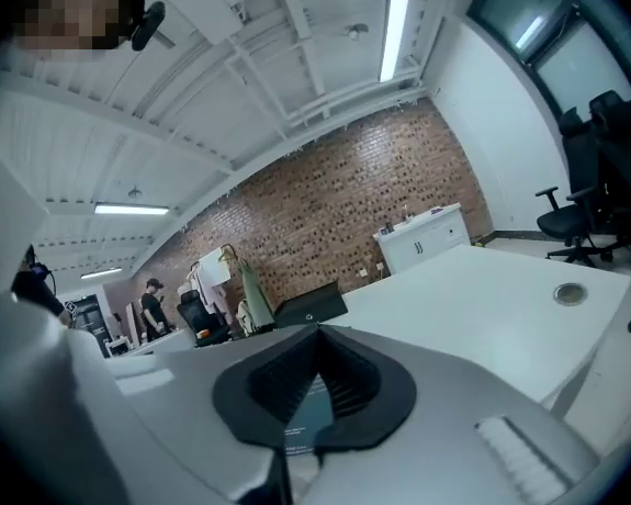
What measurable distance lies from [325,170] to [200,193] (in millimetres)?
2409

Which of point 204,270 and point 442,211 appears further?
point 204,270

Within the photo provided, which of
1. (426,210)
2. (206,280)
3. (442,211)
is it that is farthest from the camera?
(206,280)

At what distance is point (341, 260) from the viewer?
7.592 ft

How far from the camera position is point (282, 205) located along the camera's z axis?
240.3 centimetres

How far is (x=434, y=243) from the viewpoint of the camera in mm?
1589

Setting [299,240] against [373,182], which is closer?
[373,182]

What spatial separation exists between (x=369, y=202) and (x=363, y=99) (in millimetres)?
1654

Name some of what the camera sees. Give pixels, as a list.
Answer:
- book (305, 414)

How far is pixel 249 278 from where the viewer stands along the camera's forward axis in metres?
2.209

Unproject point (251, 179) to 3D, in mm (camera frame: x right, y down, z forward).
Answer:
(-1043, -1177, 2463)

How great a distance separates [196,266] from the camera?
2.348 m

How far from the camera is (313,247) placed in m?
2.382

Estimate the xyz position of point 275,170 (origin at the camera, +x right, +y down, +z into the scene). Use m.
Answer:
(-0.618, -1.258, 2.359)

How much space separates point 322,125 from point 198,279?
2.903 metres

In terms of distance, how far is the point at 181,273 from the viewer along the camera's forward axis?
10.155 feet

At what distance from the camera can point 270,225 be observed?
2.484m

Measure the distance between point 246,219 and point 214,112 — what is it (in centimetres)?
159.4
